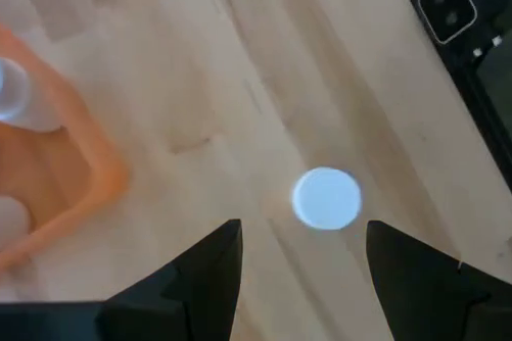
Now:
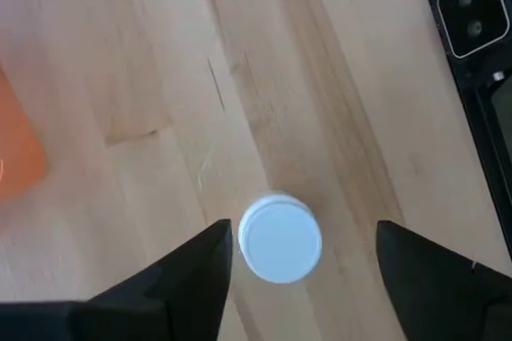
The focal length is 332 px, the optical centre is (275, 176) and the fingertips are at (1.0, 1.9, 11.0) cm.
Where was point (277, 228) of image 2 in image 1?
[323, 188]
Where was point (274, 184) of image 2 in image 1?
[310, 166]
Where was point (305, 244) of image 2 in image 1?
[346, 196]
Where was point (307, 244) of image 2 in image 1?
[348, 196]
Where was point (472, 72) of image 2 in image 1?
[457, 54]
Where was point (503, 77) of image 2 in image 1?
[481, 52]
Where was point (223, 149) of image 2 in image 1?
[264, 146]
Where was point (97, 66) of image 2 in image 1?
[157, 94]
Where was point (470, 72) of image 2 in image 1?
[455, 54]
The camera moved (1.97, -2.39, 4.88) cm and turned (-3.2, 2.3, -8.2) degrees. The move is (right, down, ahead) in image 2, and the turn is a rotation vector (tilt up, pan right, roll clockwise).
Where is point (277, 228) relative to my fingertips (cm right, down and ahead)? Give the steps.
Same point in image 1: (323, 188)
Lens distortion: small
Without the rotation = (323, 188) rotated by (3.2, -2.3, 8.2) degrees = (309, 175)
Shift in y = 175 - 228 = -53 px
Pixels from centre = 175 - 176 = -1 px
Depth = (focal length × move down - pixels from centre × move ahead) / shift = (332 × (-2.39) - (-1) × 4.88) / (-53) = (-793.48 - (-4.88)) / (-53) = -788.6 / (-53) = 14.9 cm
Right of the camera = (x - centre x) × depth / focal length = (277 - 275) × 14.9 / 332 = 0.1 cm
Down from the camera = (y - centre y) × depth / focal length = (228 - 176) × 14.9 / 332 = 2.3 cm
Offset = (right, down, depth) - fingertips = (0.1, 2.3, 14.9) - (1.0, 1.9, 11.0) = (-0.9, 0.4, 3.9) cm
If I closed now, would that point be between the fingertips? no
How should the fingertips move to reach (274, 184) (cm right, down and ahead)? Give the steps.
Same point in image 1: (310, 166)
Lens distortion: small
Without the rotation = (310, 166) rotated by (3.2, -2.3, 8.2) degrees = (299, 152)
Shift in y = 152 - 184 = -32 px
Pixels from centre = 152 - 176 = -24 px
Depth = (focal length × move down - pixels from centre × move ahead) / shift = (332 × (-2.39) - (-24) × 4.88) / (-32) = (-793.48 - (-117.12)) / (-32) = -676.36 / (-32) = 21.1 cm
Right of the camera = (x - centre x) × depth / focal length = (274 - 275) × 21.1 / 332 = -0.1 cm
Down from the camera = (y - centre y) × depth / focal length = (184 - 176) × 21.1 / 332 = 0.5 cm
Offset = (right, down, depth) - fingertips = (-0.1, 0.5, 21.1) - (1.0, 1.9, 11.0) = (-1.1, -1.4, 10.1) cm
If I closed now, would that point be between the fingertips? no
